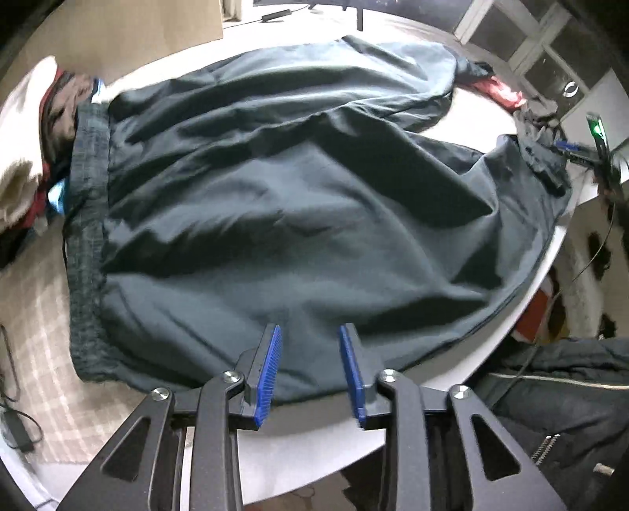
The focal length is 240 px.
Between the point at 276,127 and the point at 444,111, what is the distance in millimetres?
269

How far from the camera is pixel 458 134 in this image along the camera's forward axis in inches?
10.48

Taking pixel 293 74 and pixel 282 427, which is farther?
pixel 293 74

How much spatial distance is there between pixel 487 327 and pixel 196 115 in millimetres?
379

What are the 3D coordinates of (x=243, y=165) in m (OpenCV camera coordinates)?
(-0.063, -0.090, 0.199)

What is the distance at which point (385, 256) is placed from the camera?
19.2 centimetres

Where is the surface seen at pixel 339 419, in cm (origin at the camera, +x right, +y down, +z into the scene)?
(2.1, 11.8, 15.7)

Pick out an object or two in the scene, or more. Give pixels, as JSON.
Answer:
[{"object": "black jacket", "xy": [570, 413]}]

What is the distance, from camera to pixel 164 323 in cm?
15.6

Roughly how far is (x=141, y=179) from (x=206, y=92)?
0.124m

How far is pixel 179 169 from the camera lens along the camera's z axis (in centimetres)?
18.9

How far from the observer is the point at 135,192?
0.177 m

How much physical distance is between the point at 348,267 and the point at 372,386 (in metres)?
0.121

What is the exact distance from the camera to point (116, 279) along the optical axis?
0.157 meters

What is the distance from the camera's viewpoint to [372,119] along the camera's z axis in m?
0.198

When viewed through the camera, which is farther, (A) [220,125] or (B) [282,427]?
(A) [220,125]

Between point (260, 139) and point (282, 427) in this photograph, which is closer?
point (282, 427)

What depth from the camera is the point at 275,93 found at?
0.729ft
